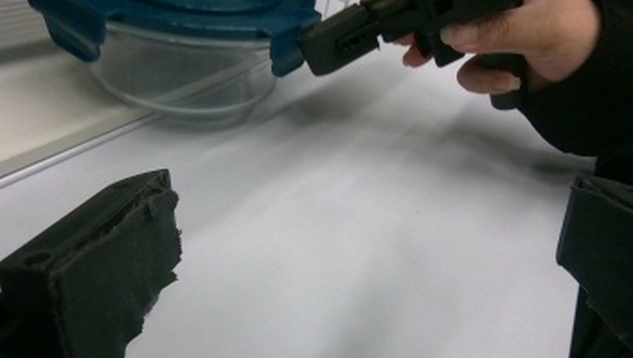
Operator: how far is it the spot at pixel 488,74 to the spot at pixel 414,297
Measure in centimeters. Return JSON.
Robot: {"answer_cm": 14.2}
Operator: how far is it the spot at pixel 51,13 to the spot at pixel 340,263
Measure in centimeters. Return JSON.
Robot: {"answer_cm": 19.2}
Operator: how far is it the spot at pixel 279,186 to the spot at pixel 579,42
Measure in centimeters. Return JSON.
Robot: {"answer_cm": 18.7}
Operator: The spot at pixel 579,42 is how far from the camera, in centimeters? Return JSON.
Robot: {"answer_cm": 20.6}
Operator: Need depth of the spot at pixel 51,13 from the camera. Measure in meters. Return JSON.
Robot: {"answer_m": 0.195}
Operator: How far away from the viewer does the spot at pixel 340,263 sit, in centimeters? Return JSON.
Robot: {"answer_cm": 20.3}
